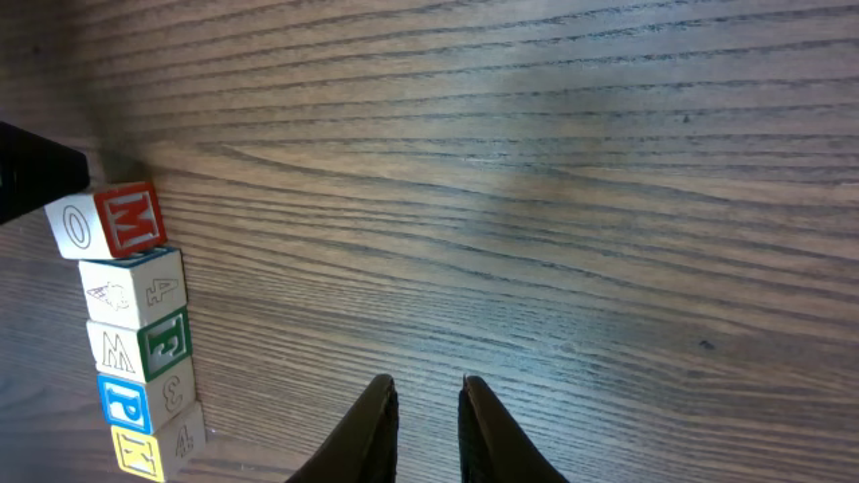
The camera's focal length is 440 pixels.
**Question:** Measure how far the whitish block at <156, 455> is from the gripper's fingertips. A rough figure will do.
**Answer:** The fingertips are 0.20m from the whitish block at <156, 455>.

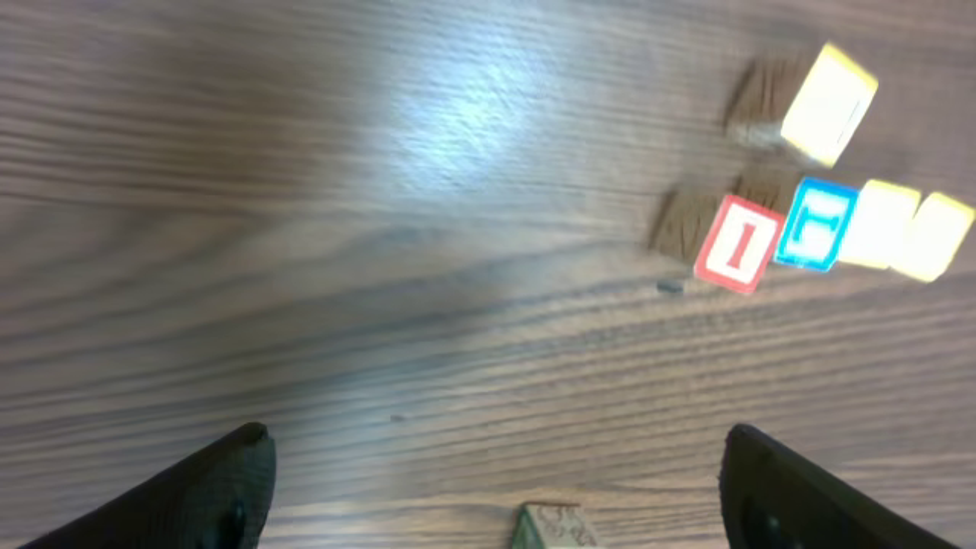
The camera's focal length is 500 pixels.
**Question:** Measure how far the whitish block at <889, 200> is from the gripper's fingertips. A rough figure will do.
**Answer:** The fingertips are 0.20m from the whitish block at <889, 200>.

